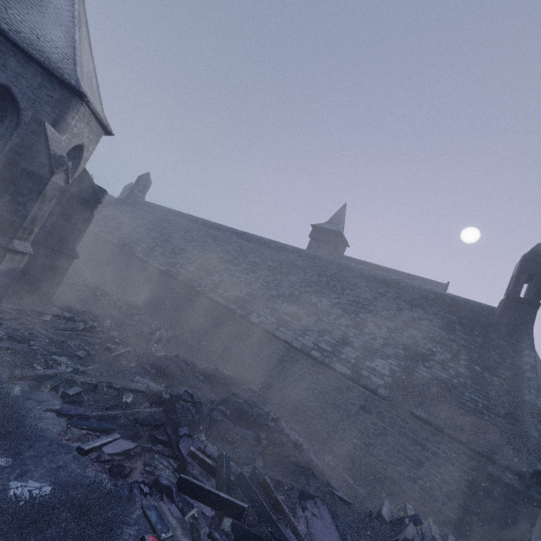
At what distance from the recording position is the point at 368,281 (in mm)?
17406

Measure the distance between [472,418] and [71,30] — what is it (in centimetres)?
1870

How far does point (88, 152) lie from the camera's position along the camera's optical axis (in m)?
10.9

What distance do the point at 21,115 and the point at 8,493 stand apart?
9.66m

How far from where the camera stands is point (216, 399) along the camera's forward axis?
361 inches

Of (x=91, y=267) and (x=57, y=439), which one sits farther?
(x=91, y=267)

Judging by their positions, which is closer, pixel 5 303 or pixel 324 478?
pixel 324 478

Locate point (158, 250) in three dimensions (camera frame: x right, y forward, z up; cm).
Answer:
(-916, 2212, 162)

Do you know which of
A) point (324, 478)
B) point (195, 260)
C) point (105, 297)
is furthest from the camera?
point (195, 260)

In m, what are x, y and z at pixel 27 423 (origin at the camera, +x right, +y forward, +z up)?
(-4.74, 5.27, -2.97)

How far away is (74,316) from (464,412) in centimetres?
1391

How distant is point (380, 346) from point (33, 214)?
1386 centimetres

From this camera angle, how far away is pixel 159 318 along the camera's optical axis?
16.9 metres

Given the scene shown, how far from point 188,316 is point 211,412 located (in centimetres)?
939

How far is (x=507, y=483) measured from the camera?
775cm

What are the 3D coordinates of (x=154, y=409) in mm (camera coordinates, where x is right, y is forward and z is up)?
(-2932, 6824, -3508)

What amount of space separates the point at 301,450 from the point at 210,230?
873 inches

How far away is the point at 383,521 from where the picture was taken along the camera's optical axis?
683cm

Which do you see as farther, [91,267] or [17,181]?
[91,267]

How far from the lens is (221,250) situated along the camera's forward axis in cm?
2220

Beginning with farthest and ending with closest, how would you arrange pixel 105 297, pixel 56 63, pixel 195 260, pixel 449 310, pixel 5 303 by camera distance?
1. pixel 195 260
2. pixel 105 297
3. pixel 449 310
4. pixel 5 303
5. pixel 56 63

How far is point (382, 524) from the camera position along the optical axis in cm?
706

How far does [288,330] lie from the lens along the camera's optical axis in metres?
13.4
